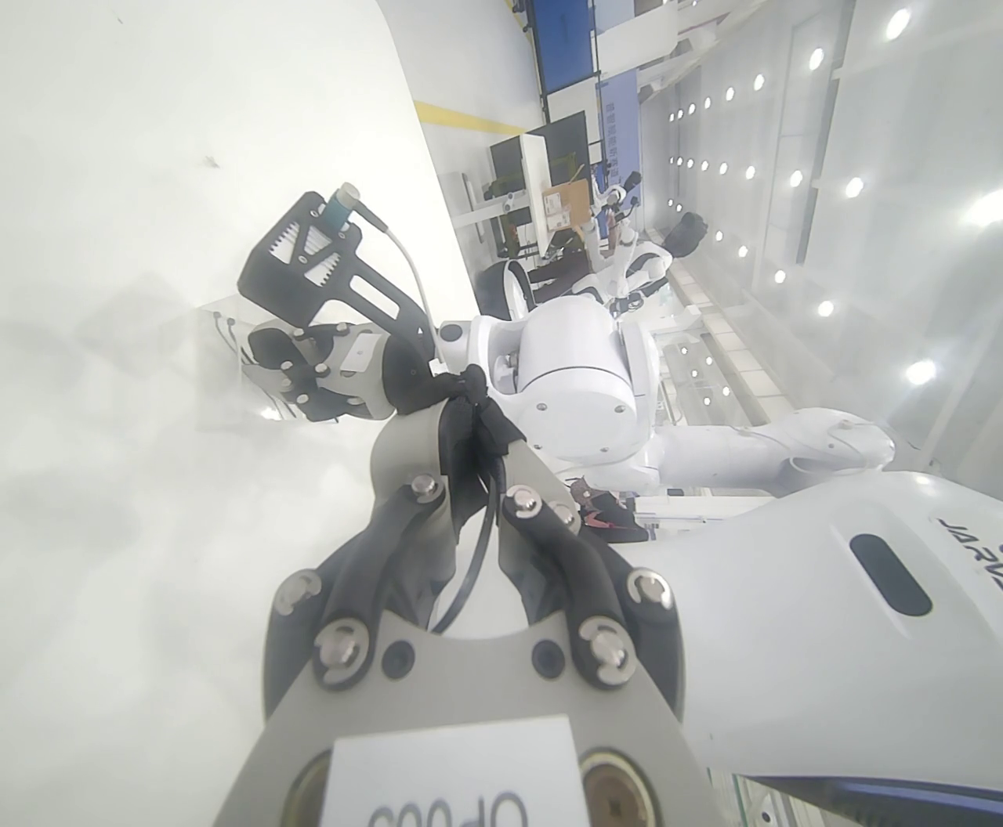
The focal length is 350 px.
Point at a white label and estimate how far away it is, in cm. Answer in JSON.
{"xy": [510, 774], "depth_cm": 4.7}
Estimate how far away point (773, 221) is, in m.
4.983
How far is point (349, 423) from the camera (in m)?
0.391
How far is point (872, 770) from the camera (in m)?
0.246
